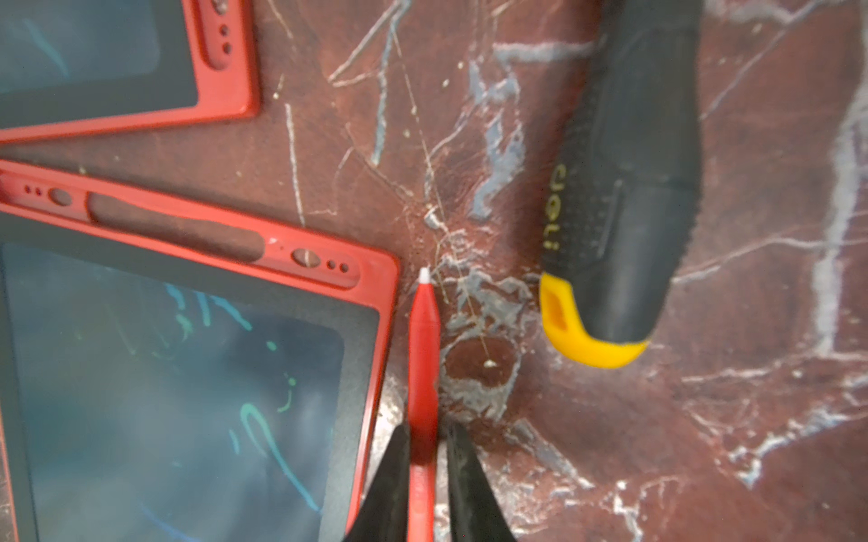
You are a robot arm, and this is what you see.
- For pointing straight at the tablet @ (191, 369), is the needed shift up or down in the camera frame?
= up
- For pointing straight at the screwdriver, is the needed shift up or down in the camera frame?
= up
- For pointing straight at the red stylus, is the needed shift up or down in the camera frame?
= up
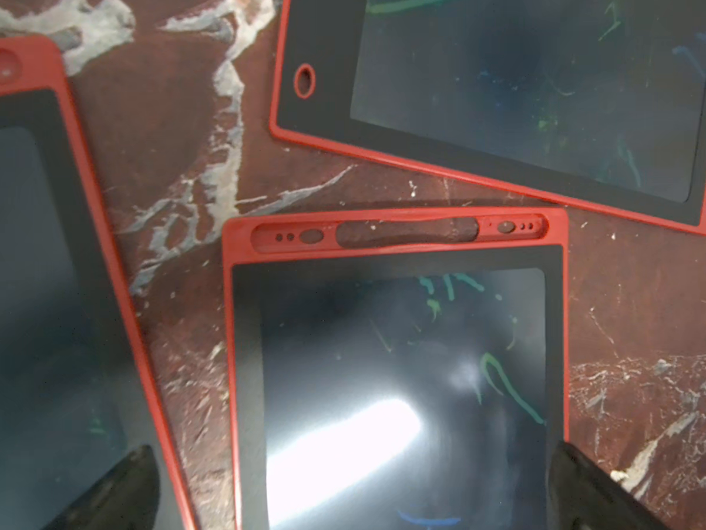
- For pointing straight at the tablet @ (515, 33), is the needed shift up or down in the camera frame?
= up
